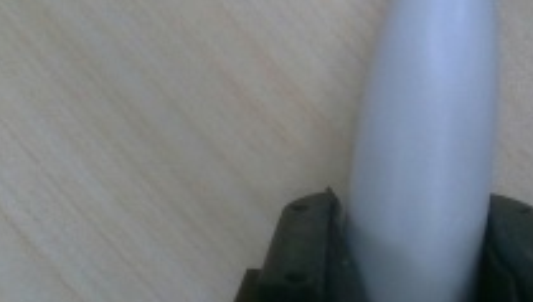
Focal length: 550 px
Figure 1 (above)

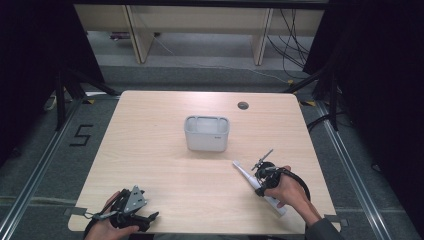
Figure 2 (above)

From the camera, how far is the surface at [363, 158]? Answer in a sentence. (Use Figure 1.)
The surface at [363, 158] sits 8.5cm from the camera.
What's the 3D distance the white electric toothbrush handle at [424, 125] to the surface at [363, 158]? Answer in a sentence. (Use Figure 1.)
The estimated distance from the surface at [363, 158] to the white electric toothbrush handle at [424, 125] is 1.1cm.
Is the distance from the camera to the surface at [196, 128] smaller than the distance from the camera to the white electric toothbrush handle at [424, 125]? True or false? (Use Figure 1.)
False.
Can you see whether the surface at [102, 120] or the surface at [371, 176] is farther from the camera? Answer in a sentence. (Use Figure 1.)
As for the surface at [102, 120] and the surface at [371, 176], the farther away is the surface at [102, 120].
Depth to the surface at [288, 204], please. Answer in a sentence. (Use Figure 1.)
Measured from the camera, the surface at [288, 204] is 11.2cm away.
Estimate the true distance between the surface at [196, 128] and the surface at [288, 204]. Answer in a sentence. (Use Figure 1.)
The segment joining the surface at [196, 128] and the surface at [288, 204] has a length of 2.7cm.
